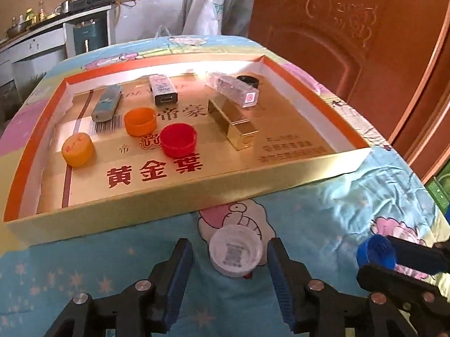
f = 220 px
> To head to the white cap located at (236, 247), should the red cap located at (177, 138) move down or up in the image?
Down.
> The orange cap located at (140, 122) stays where it is. Does the white cap located at (236, 247) need to be moved left or right to reach it?
Left.
> Moving the white cap located at (236, 247) toward the orange cap located at (140, 122): up or down, as seen in the picture?
Up.
